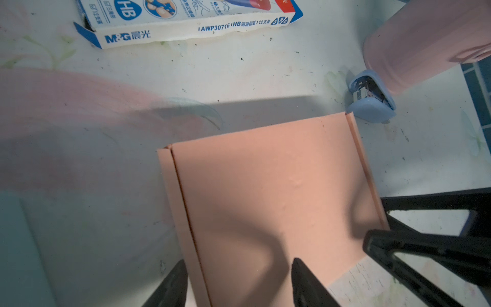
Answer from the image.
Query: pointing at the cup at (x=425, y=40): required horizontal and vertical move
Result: 0.205 meters right / 0.119 meters up
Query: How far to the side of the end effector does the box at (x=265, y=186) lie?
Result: 0.017 meters right
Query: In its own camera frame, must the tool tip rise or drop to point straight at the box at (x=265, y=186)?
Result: up
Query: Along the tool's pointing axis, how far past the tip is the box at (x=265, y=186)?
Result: 0.026 meters
